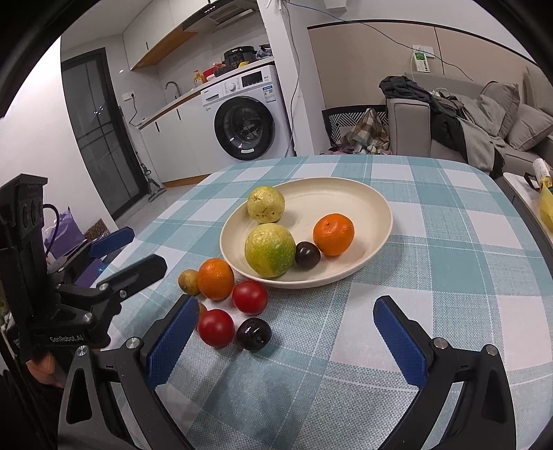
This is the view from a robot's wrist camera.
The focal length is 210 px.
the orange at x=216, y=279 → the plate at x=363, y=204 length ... 194 millimetres
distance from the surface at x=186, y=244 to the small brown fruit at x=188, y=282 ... 118 millimetres
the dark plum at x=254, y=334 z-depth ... 142 millimetres
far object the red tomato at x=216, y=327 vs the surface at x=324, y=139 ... the surface at x=324, y=139
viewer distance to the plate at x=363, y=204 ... 255 millimetres
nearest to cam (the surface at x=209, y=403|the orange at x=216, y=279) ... the surface at x=209, y=403
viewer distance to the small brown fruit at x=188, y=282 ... 197 millimetres
